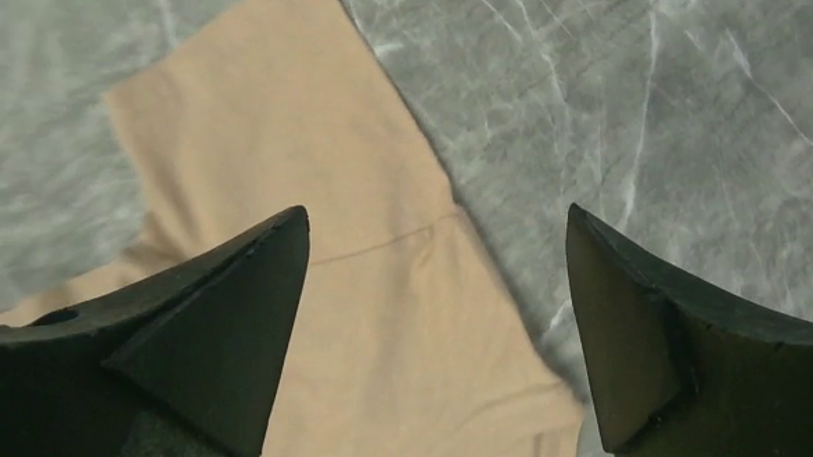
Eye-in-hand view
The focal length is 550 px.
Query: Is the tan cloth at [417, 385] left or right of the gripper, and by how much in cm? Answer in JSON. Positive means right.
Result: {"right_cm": -1.7}
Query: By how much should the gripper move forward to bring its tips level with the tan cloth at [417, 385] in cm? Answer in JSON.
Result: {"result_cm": 2.2}
